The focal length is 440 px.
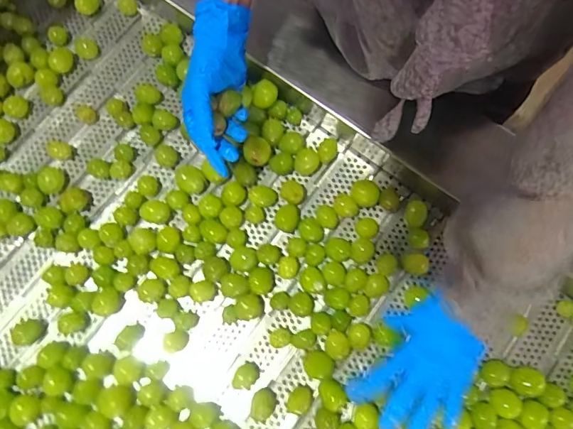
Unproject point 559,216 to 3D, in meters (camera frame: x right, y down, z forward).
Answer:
(0.235, 0.002, 0.379)

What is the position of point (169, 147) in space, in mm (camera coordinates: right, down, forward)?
(-159, -91, 599)

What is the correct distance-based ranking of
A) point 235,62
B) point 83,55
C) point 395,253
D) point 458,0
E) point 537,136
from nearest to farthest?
point 458,0 → point 537,136 → point 235,62 → point 395,253 → point 83,55

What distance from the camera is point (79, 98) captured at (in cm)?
62.9

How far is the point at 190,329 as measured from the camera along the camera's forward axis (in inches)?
21.59

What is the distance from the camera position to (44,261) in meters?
0.569

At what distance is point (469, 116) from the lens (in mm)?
578

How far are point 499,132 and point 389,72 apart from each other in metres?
0.178

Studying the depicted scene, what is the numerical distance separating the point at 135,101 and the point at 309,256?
0.335 m

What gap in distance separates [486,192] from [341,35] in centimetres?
24.6

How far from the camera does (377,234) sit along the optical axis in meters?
0.577

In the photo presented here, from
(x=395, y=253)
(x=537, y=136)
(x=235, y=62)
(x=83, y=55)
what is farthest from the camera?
(x=83, y=55)

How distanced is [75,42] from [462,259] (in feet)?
1.996

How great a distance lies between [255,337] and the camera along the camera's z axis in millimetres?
546

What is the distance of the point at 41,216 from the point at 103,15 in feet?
1.063

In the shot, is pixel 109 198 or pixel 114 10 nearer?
pixel 109 198

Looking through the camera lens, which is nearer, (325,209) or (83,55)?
(325,209)

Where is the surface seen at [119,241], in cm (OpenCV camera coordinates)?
(-21.0, 3.4, 55.2)

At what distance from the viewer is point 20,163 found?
612 mm

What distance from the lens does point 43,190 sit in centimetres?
58.1

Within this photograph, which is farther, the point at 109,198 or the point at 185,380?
the point at 109,198

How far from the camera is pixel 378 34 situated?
1.021 feet

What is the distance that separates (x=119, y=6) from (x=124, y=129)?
0.652 feet
